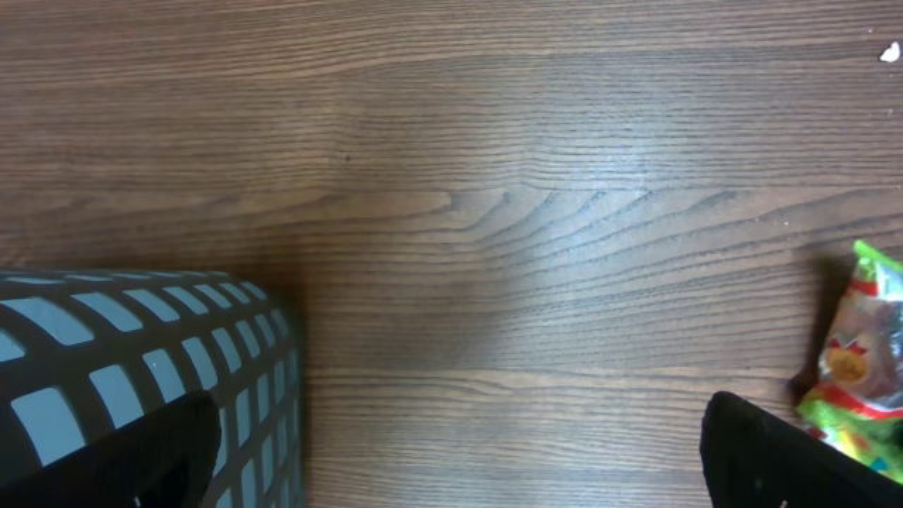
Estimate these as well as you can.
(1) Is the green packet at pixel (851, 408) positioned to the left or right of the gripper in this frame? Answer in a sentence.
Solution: Measured against the claw, the green packet at pixel (851, 408) lies right.
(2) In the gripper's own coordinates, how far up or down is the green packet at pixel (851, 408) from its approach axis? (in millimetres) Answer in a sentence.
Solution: The up/down move of the end effector in its own frame that lines it up with the green packet at pixel (851, 408) is 139 mm down.
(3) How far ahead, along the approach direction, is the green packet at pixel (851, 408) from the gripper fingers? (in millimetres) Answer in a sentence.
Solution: Along the tool axis, the green packet at pixel (851, 408) sits beyond the tool tip by 143 mm.
